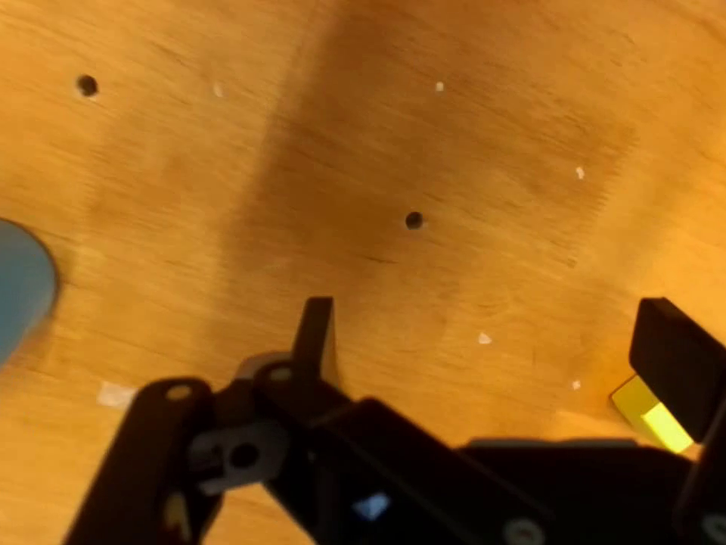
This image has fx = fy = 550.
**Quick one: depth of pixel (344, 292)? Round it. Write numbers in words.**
twenty-nine centimetres

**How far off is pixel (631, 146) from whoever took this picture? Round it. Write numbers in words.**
twenty-eight centimetres

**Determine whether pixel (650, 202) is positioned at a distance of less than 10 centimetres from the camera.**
no

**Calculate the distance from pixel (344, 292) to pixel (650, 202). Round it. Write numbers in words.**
seventeen centimetres

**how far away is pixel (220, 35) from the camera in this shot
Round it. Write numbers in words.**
twenty-six centimetres

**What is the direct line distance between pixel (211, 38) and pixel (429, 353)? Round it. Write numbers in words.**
nineteen centimetres

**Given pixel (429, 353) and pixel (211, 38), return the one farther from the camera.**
pixel (429, 353)

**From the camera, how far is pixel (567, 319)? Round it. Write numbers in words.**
thirty centimetres

